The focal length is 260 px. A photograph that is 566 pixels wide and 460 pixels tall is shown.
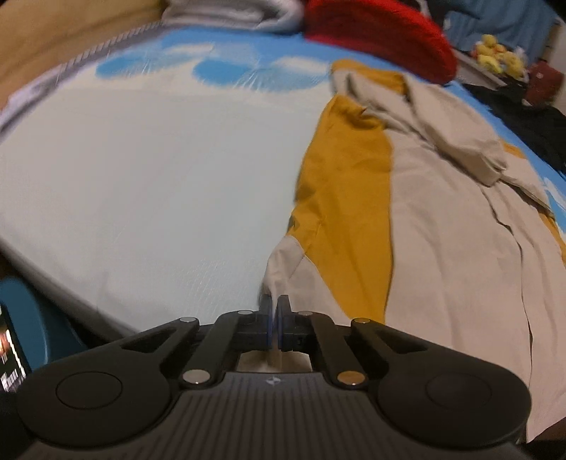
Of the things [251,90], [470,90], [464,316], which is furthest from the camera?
[470,90]

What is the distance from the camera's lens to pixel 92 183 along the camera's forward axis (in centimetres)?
25.1

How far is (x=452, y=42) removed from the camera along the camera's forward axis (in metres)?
1.24

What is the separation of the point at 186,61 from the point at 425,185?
57.0cm

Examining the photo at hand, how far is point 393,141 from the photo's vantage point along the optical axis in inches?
14.10

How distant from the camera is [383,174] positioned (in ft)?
1.01

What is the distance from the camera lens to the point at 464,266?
9.53 inches

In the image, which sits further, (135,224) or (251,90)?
(251,90)

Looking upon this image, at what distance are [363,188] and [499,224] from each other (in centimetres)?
24.0

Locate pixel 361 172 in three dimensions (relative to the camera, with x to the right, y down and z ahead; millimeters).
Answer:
(101, -76, 299)

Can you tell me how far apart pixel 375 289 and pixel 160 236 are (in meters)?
0.20

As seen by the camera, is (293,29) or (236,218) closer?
(236,218)

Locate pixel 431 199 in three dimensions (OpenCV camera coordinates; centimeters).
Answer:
(20.0, -4.7, 29.6)

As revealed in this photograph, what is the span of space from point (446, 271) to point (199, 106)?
1.340 ft

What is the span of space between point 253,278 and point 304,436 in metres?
0.17

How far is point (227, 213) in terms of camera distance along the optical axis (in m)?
0.25

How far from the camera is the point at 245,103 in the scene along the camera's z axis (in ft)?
1.26

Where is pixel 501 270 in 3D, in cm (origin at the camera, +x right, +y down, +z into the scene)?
(28.5, 4.4, 24.2)

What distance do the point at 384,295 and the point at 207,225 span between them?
0.563ft

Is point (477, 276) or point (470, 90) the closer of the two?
point (477, 276)

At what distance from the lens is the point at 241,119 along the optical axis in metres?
0.35

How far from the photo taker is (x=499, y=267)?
0.24 meters

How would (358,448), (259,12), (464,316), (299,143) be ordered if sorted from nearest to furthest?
(358,448), (464,316), (299,143), (259,12)
